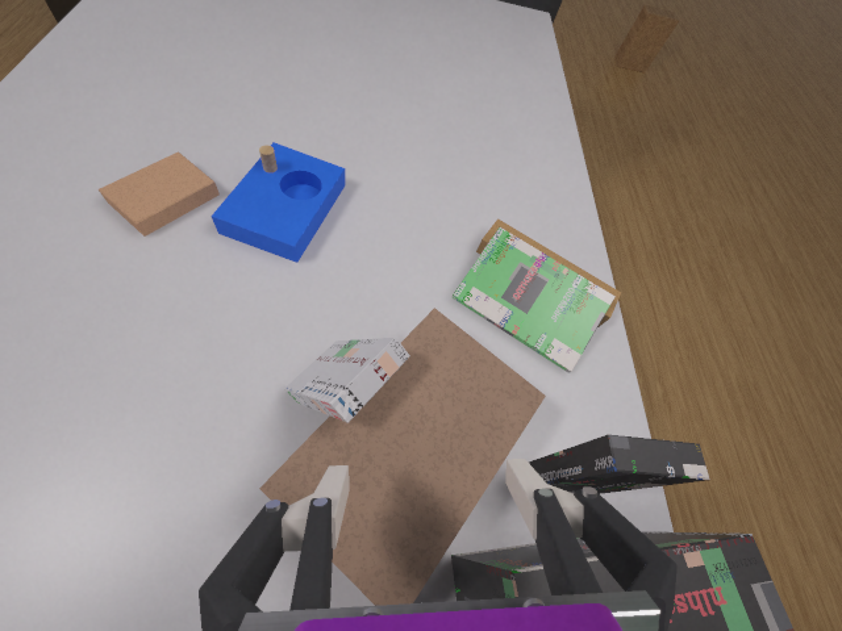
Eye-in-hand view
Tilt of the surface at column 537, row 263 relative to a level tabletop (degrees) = 17
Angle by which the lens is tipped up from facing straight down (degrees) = 30
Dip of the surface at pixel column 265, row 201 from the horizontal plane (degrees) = 0
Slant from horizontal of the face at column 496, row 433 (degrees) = 0
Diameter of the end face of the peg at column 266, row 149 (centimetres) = 1.1
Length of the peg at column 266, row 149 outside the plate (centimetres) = 1.8
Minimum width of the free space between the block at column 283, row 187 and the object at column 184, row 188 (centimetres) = 2.0
